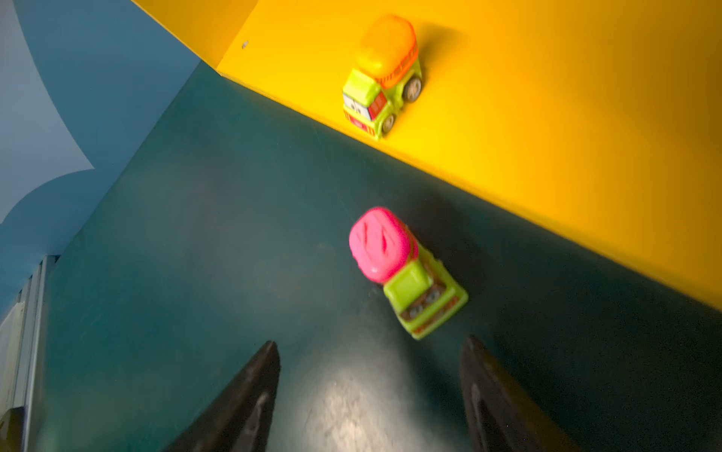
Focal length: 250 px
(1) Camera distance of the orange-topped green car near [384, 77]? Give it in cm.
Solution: 13
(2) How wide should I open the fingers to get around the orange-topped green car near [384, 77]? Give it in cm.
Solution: 4
